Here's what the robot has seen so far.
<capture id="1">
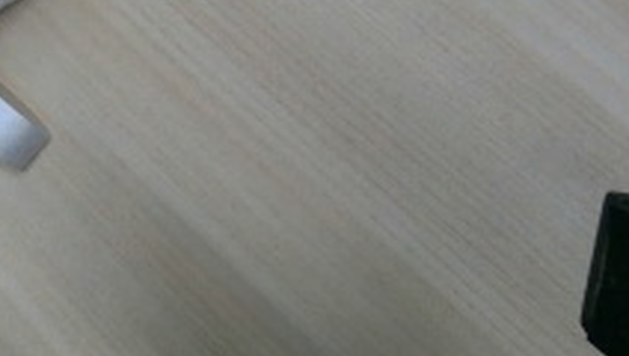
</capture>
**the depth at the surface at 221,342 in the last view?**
Approx. 5.3 in.

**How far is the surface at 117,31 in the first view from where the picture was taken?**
Approx. 5.5 in.

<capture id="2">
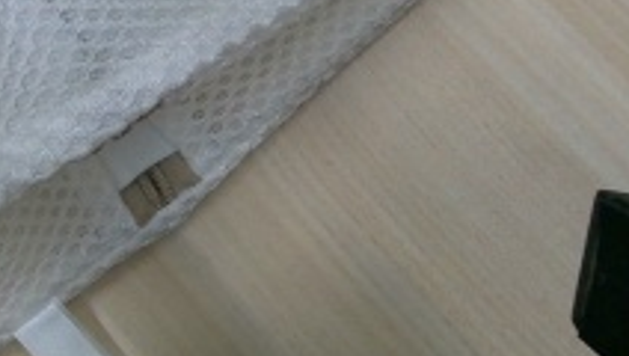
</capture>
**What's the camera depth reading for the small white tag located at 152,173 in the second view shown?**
Approx. 5.1 in.

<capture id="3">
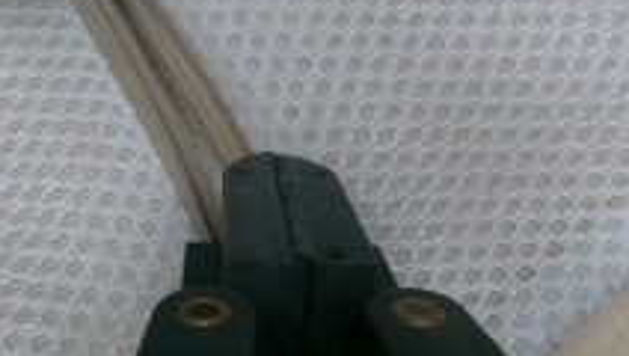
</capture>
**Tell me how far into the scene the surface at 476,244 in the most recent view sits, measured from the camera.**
Approx. 4.6 in.

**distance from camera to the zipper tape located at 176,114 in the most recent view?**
Approx. 4.5 in.

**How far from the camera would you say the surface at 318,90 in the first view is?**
Approx. 5.6 in.

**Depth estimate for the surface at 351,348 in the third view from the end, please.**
Approx. 5.3 in.

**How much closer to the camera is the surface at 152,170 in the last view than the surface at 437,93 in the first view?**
1.4 in.

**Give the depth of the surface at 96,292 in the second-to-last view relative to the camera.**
Approx. 5.3 in.

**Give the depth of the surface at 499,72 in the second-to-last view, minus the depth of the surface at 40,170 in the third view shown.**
1.5 in.

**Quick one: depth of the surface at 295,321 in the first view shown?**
Approx. 5.3 in.

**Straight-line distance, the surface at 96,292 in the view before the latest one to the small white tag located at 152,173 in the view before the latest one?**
Approx. 1.2 in.

